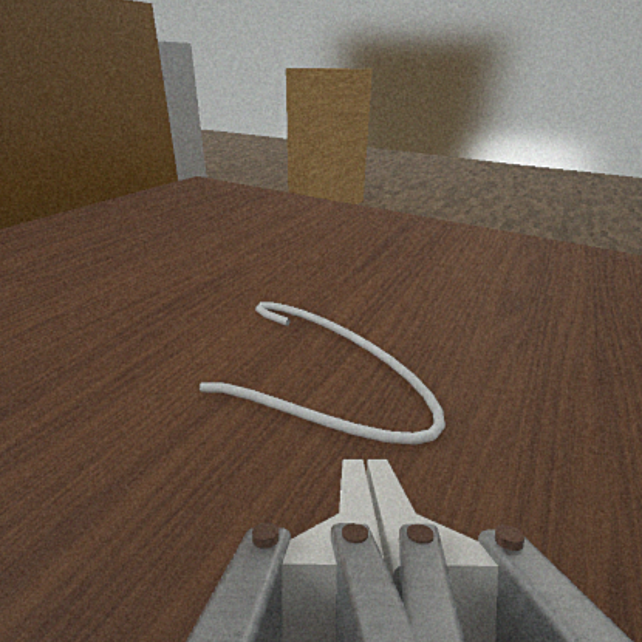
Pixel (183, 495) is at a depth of 19.7 centimeters.
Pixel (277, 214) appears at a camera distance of 53.8 centimeters.
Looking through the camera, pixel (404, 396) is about 25.3 centimeters away.
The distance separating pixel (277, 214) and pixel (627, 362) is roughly 40.7 centimeters.
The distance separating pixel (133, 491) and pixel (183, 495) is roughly 2.4 centimeters.
